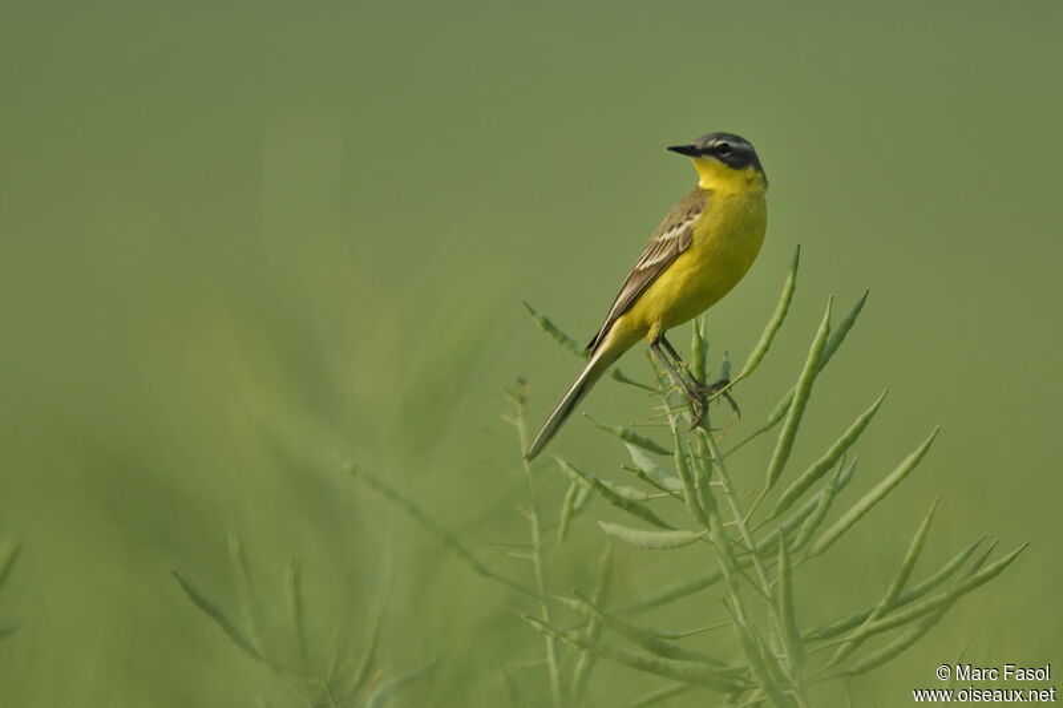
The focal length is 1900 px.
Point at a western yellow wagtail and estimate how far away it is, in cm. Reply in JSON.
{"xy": [682, 268], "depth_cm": 70.5}
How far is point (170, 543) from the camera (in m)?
0.401
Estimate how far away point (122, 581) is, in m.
0.402
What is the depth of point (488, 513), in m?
0.414
